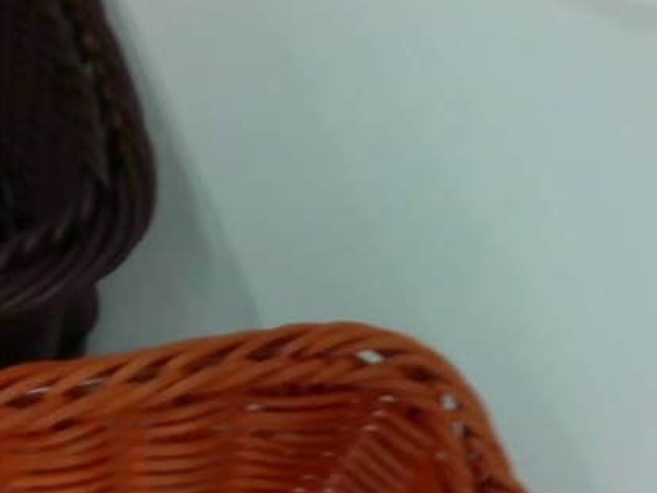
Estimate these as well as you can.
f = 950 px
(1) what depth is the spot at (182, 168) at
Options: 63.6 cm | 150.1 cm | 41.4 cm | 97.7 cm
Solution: 41.4 cm
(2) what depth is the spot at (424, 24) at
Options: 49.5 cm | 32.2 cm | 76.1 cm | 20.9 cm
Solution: 49.5 cm
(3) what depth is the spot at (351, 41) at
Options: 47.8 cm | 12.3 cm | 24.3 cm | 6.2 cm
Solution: 47.8 cm
